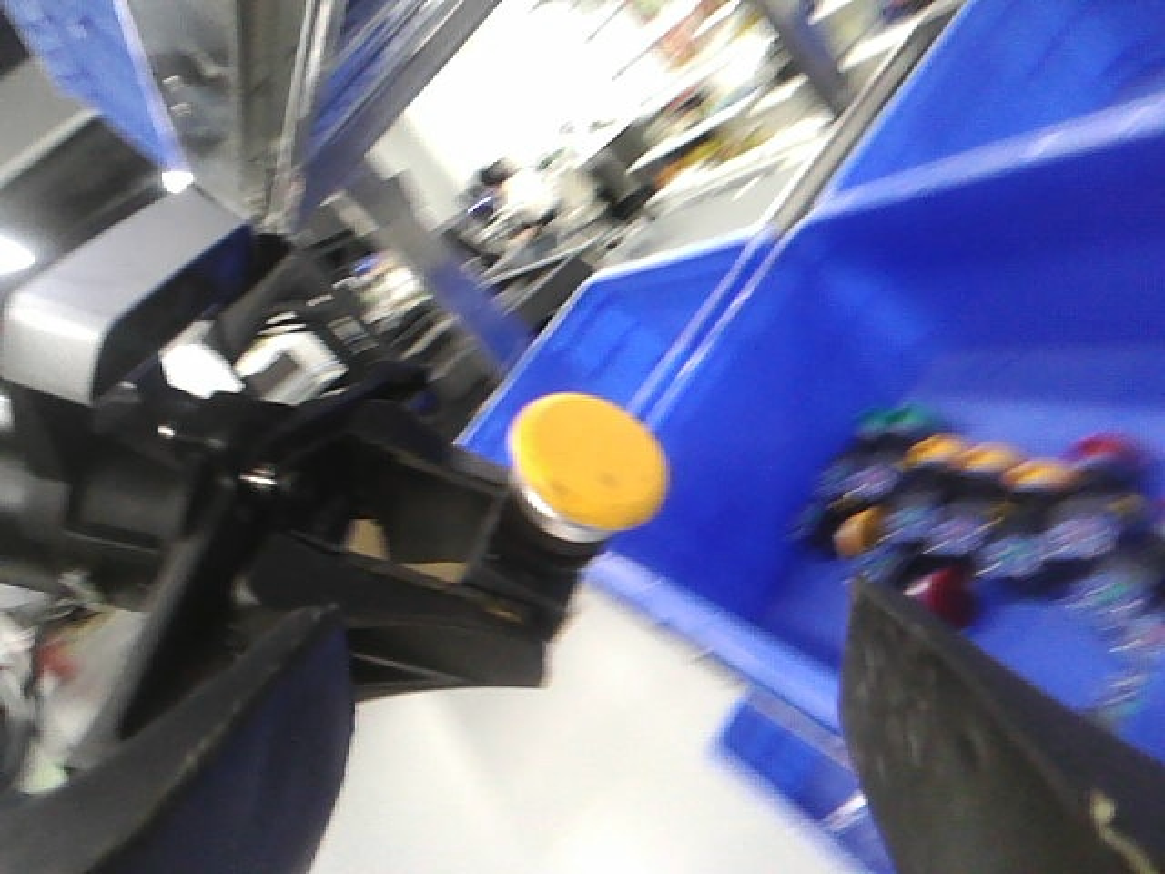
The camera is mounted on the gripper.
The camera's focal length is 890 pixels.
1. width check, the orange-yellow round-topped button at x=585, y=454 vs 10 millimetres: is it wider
Yes
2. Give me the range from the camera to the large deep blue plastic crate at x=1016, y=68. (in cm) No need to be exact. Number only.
73
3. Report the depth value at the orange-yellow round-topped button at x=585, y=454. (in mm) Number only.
199
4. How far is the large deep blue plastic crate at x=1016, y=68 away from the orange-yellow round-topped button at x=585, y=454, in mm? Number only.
706
